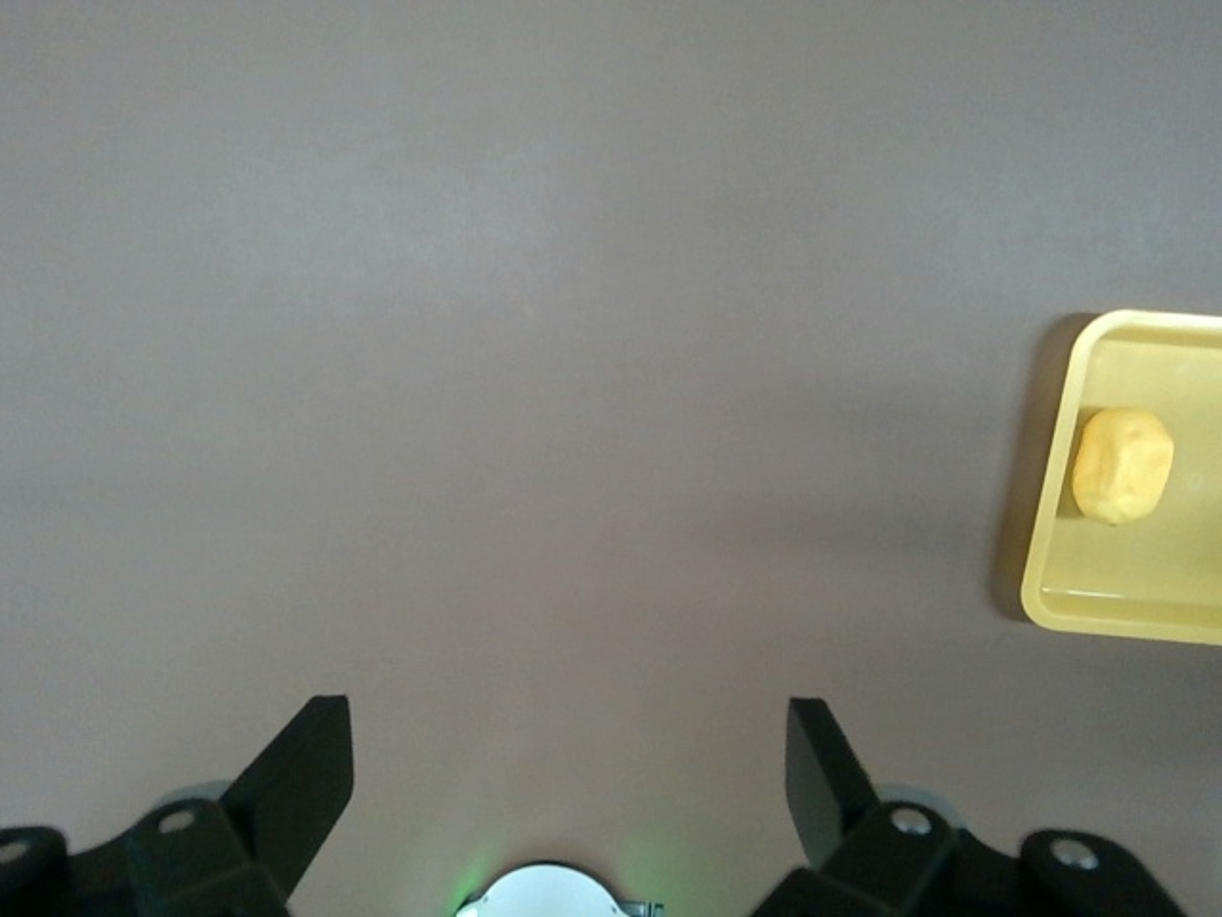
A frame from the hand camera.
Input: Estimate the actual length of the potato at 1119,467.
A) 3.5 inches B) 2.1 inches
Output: A
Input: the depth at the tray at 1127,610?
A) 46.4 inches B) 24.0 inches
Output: B
